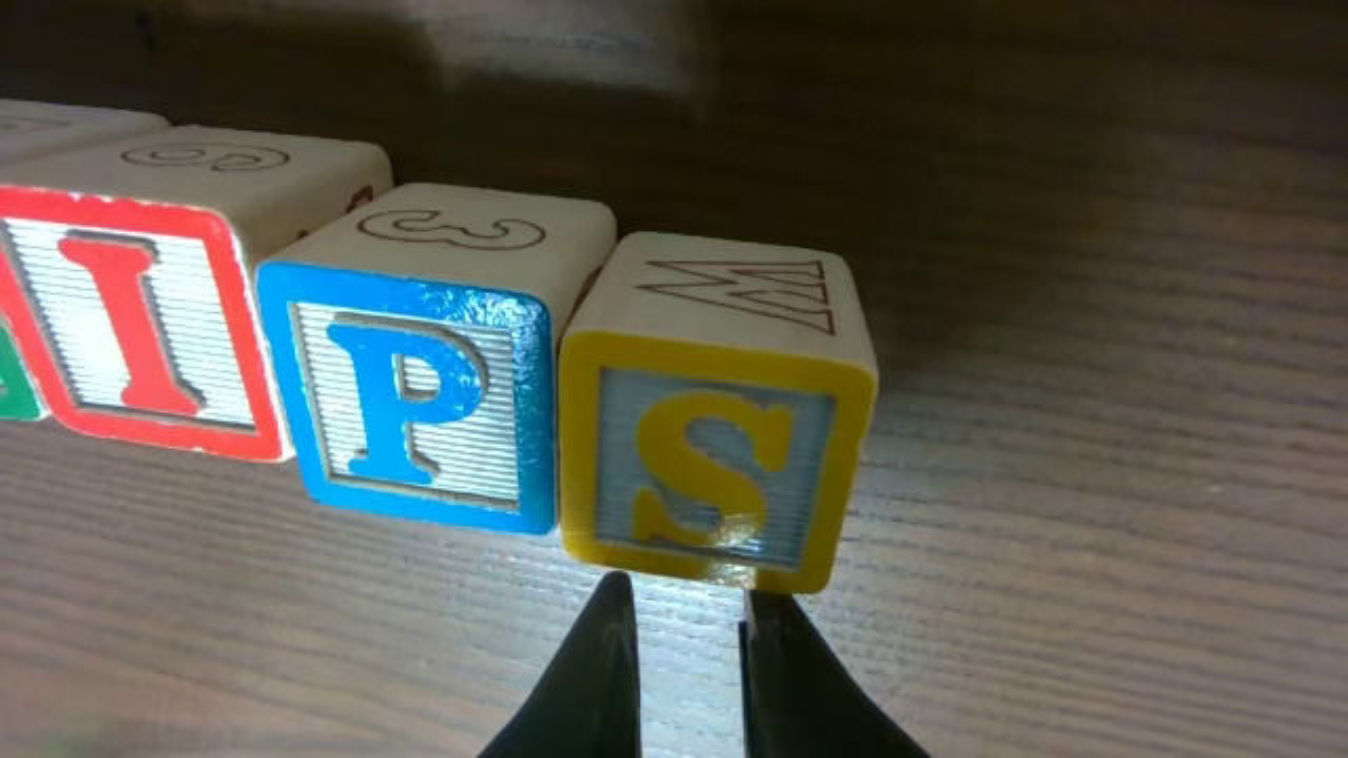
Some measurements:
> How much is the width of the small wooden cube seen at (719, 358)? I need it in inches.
1.1 inches.
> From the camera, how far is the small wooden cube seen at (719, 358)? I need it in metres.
0.062 metres.
